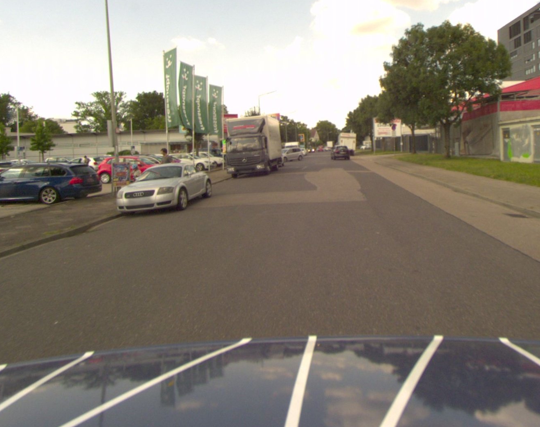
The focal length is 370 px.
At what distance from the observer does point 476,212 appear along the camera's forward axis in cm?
963

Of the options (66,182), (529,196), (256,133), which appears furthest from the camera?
(256,133)

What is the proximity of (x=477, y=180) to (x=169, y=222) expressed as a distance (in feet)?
43.1

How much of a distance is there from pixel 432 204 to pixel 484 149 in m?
20.0

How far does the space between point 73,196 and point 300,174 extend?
12249 millimetres

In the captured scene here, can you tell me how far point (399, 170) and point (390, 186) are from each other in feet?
33.7

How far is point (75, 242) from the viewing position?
927 cm

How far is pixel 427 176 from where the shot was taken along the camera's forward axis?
18.9 metres

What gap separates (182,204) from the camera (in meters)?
10.9

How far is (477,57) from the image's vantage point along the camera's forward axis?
71.0 ft

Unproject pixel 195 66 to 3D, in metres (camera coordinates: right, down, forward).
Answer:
(-4.59, -9.19, 22.85)

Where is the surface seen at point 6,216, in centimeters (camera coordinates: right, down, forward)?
(-799, -5, 1268)

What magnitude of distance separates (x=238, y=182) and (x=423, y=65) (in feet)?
51.1

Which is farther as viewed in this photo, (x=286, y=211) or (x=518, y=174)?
(x=518, y=174)

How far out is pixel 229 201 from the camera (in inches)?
499

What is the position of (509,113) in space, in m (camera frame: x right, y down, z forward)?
(16.78, -6.81, 23.45)

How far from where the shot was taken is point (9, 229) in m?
10.1

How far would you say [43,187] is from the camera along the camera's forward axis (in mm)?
13420

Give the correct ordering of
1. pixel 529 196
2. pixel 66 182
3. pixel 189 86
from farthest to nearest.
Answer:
pixel 189 86 > pixel 66 182 > pixel 529 196

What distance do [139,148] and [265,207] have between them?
171ft

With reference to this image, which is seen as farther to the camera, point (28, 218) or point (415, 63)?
point (415, 63)

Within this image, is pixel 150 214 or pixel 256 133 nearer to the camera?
pixel 150 214

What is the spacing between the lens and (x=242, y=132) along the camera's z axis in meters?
21.6
